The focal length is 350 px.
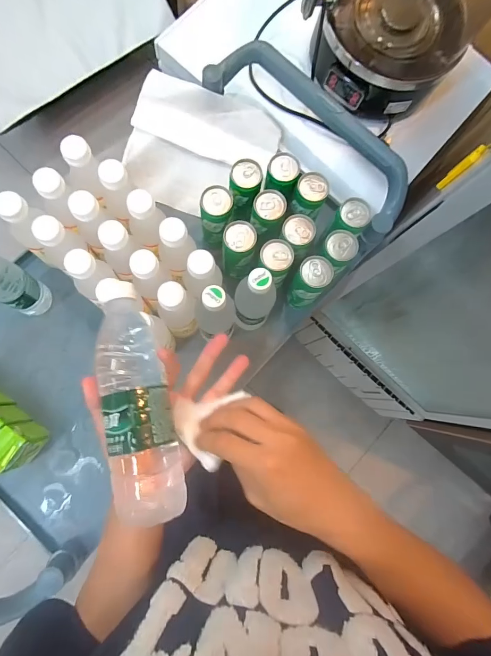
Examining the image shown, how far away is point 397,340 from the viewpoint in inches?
44.48

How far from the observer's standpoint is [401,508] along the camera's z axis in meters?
1.448

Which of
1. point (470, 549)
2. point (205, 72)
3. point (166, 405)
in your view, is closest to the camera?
point (166, 405)

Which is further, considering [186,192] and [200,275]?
[186,192]

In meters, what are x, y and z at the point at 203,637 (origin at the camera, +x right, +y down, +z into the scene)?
(-0.031, 0.226, 0.252)

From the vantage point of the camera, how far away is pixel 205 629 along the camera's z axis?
0.259 meters

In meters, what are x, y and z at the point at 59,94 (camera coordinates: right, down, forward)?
(-0.790, -0.985, 1.461)

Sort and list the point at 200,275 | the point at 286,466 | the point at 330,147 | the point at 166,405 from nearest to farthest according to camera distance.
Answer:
the point at 286,466 < the point at 166,405 < the point at 200,275 < the point at 330,147

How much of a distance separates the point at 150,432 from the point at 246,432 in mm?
86

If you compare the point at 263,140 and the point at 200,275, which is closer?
the point at 200,275

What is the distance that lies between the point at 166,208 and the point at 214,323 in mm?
276

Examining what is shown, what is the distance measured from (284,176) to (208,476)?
49.8cm

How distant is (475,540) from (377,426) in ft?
1.943

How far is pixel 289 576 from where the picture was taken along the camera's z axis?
328 millimetres

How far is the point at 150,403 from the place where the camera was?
1.025ft

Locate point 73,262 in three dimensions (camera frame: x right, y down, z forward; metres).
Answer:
(-0.245, -0.093, 0.488)

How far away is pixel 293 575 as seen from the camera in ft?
1.081

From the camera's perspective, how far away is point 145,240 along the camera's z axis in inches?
23.20

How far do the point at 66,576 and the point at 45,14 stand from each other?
6.094 ft

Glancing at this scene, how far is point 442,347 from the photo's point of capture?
1.018 meters

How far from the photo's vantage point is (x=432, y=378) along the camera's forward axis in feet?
3.592

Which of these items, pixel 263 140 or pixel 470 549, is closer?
pixel 263 140

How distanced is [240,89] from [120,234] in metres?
0.503
